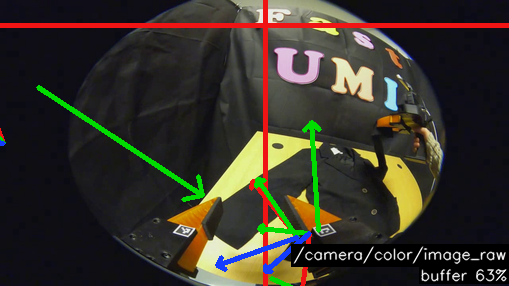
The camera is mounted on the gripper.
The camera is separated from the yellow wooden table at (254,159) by 44.7 centimetres.
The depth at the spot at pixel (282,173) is 37.1 centimetres.
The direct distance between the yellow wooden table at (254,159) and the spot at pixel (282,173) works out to 11.9 centimetres.
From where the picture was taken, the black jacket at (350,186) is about 29.4 centimetres away.
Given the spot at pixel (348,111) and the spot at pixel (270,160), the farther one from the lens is the spot at pixel (348,111).
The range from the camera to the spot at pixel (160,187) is 36.6 centimetres.
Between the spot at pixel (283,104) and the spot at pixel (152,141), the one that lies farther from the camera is the spot at pixel (283,104).
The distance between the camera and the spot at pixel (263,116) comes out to 82.5 centimetres.
